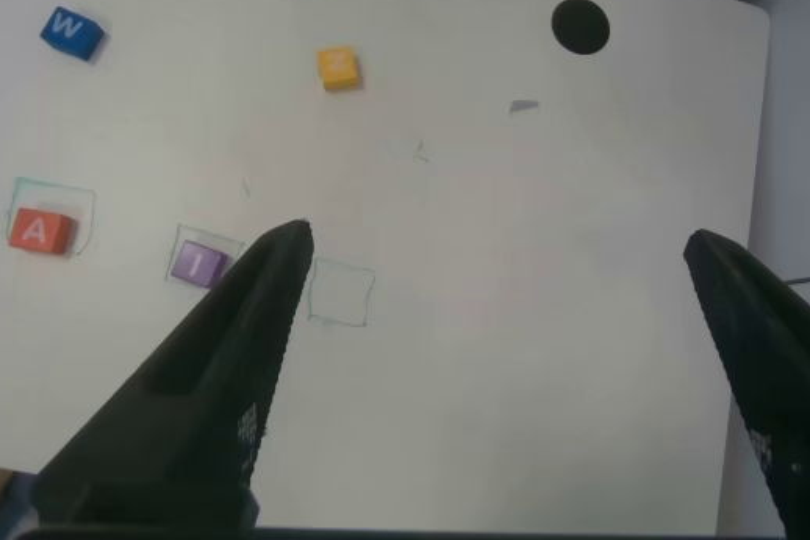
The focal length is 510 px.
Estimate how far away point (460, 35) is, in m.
0.47
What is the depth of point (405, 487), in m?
0.41
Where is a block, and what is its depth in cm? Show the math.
Location: (72, 33)
Edges: (64, 51), (81, 16)
Apparent span = √((81 − 64)² + (51 − 16)²) = 39 px
Real span ≈ 3.1 cm
Distance = focal length × real span / apparent span = 510 × 3.1 / 39 = 40.5 cm
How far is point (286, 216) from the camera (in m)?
0.42
